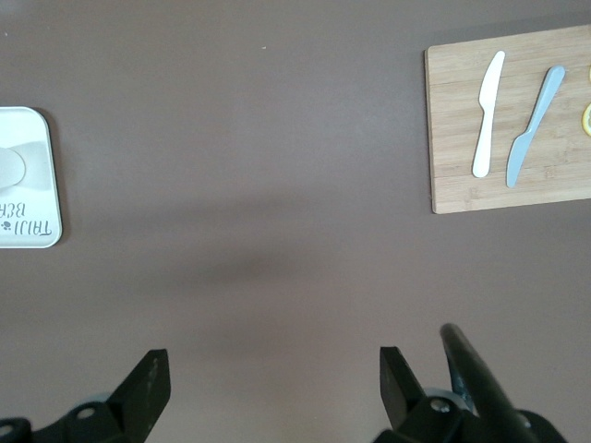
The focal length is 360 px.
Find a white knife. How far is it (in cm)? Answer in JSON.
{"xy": [489, 88], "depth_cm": 49.8}
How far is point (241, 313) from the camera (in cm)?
59.2
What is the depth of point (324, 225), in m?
0.560
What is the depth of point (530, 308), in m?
0.571
